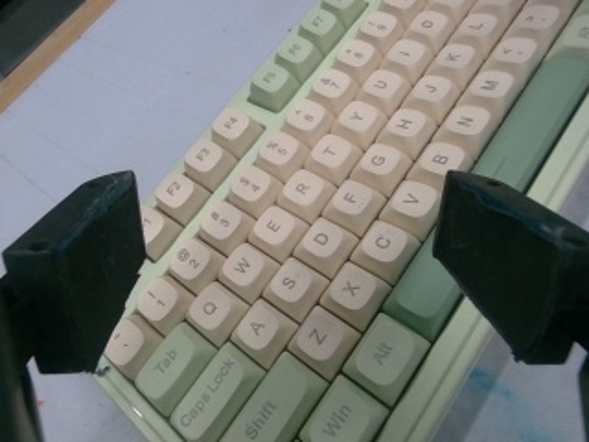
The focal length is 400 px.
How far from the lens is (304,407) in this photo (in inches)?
4.72

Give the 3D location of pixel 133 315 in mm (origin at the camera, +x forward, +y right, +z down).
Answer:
(146, -61, 36)

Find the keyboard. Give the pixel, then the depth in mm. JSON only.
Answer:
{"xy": [311, 185], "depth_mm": 155}

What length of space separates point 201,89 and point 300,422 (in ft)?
0.68

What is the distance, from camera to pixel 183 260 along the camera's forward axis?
14.9 cm

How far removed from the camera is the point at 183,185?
0.16 meters

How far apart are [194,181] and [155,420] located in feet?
0.30

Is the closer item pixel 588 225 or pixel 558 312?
pixel 558 312

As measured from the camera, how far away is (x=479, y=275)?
91 mm

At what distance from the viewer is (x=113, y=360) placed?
0.450 feet

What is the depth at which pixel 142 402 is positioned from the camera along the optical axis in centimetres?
13.6

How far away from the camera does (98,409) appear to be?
16.7cm

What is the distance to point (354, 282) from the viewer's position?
13.2 cm

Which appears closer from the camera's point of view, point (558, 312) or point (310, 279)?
point (558, 312)

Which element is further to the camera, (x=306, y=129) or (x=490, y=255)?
(x=306, y=129)

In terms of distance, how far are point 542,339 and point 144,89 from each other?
27.2 centimetres

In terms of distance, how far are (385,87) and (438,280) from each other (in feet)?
0.28

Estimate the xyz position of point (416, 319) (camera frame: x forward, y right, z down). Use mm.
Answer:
(124, 37, 30)
